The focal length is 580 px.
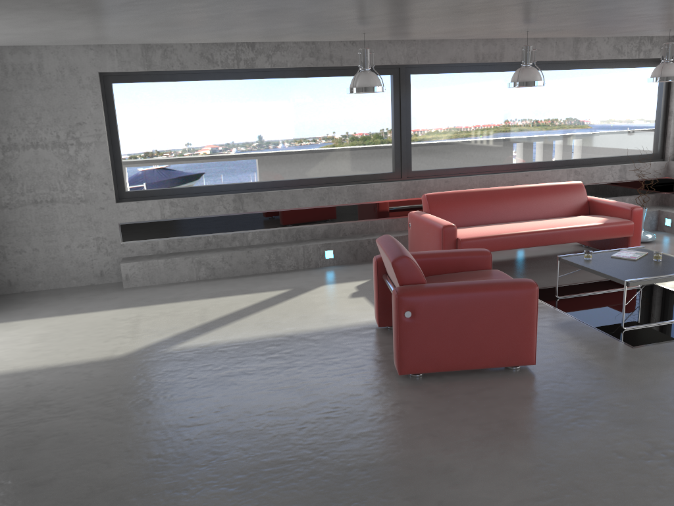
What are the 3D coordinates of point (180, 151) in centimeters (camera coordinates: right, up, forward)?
(-191, 125, 715)

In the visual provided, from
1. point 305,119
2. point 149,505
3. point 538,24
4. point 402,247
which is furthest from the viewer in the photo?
point 305,119

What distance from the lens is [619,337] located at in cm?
481

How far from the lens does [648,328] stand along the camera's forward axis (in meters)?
4.97

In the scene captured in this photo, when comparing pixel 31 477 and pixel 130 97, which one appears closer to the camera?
pixel 31 477

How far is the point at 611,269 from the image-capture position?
17.3ft

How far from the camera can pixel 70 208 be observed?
22.4ft

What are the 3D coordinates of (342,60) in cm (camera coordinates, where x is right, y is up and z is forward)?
(7, 239, 726)

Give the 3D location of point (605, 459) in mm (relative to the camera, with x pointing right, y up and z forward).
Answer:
(1467, -1126, 3184)

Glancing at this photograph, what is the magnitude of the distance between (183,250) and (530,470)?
17.2ft

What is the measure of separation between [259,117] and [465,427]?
16.3 feet

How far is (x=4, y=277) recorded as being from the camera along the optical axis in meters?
6.81

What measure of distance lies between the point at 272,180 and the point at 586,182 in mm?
4581

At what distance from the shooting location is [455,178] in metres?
7.99

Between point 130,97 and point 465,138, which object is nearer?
point 130,97

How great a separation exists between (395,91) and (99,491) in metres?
5.98

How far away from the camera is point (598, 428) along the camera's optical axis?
3.49m

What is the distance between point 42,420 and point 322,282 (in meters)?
3.45

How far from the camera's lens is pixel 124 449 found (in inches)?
138

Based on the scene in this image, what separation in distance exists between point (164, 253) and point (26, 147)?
192cm

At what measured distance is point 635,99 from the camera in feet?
28.2

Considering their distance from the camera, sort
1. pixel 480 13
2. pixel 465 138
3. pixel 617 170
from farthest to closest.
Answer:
pixel 617 170, pixel 465 138, pixel 480 13

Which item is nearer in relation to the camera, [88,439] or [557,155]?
[88,439]
